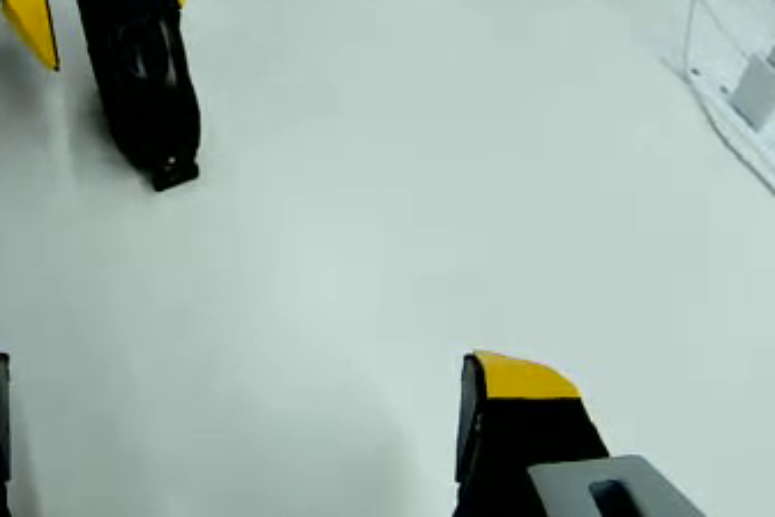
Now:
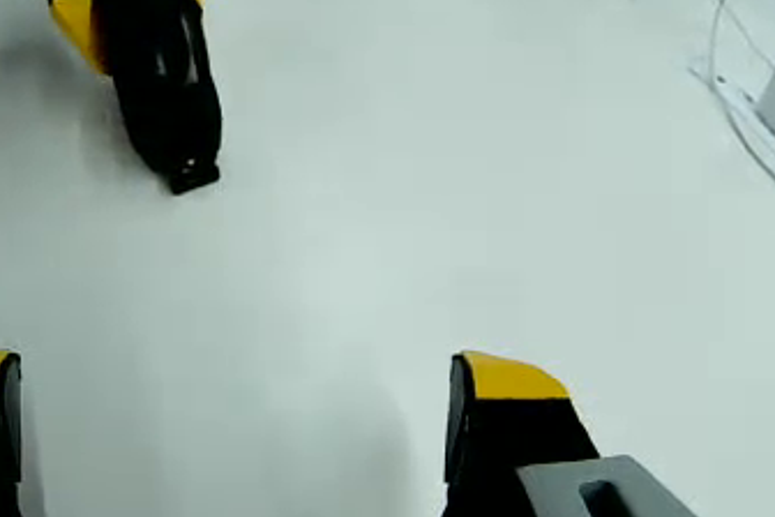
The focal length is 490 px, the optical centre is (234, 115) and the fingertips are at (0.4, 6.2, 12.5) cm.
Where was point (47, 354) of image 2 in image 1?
[37, 354]
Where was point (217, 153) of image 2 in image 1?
[197, 151]
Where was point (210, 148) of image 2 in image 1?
[190, 146]
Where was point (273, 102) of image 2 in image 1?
[253, 102]
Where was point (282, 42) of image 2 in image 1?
[261, 44]
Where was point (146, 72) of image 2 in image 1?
[127, 74]
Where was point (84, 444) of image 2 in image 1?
[73, 441]
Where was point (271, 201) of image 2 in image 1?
[250, 201]
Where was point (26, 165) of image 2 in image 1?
[13, 167]
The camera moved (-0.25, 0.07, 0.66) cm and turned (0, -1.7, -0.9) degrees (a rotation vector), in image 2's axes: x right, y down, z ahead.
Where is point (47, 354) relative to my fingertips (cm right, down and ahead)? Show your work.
Match in image 1: (37, 354)
Lens distortion: too large to triangulate
Estimated depth ≈ 16.3 cm
Right of the camera ≈ -7.2 cm
Down from the camera ≈ 9.2 cm
Offset = (right, down, depth) - fingertips = (-7.2, 9.2, 16.3) - (0.4, 6.2, 12.5) = (-7.6, 3.0, 3.8) cm
Between the fingers? no
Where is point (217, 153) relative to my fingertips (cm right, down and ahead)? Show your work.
Match in image 1: (197, 151)
Lens distortion: small
With the camera's turn undone = (197, 151) rotated by (0, 1.7, 0.9) degrees = (211, 150)
Parallax in x = 211 - 217 = -6 px, too small to triangulate
Estimated depth ≈ 22.9 cm
Right of the camera = (x - centre x) · depth / focal length = (217 - 234) · 22.9 / 490 = -0.8 cm
Down from the camera = (y - centre y) · depth / focal length = (153 - 115) · 22.9 / 490 = 1.8 cm
Offset = (right, down, depth) - fingertips = (-0.8, 1.8, 22.9) - (0.4, 6.2, 12.5) = (-1.2, -4.4, 10.4) cm
Between the fingers? no
